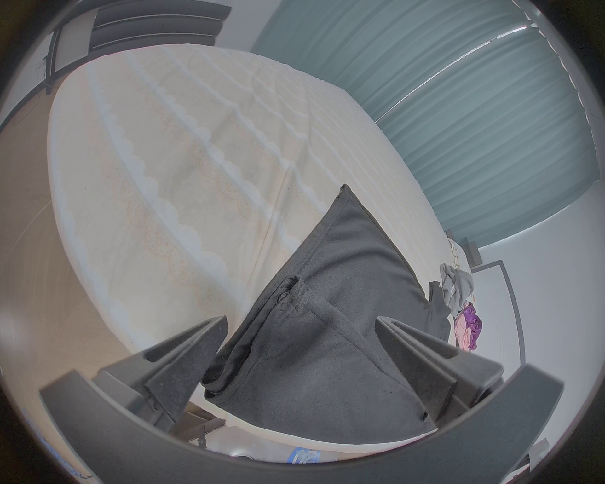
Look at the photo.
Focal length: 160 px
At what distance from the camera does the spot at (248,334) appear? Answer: That's 0.108 meters.
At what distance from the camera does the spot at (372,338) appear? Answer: That's 0.182 meters.
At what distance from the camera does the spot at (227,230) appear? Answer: That's 0.133 meters.
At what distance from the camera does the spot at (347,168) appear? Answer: That's 0.314 meters.
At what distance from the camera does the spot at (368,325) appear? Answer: That's 0.185 meters.
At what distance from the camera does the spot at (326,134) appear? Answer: That's 0.322 meters.
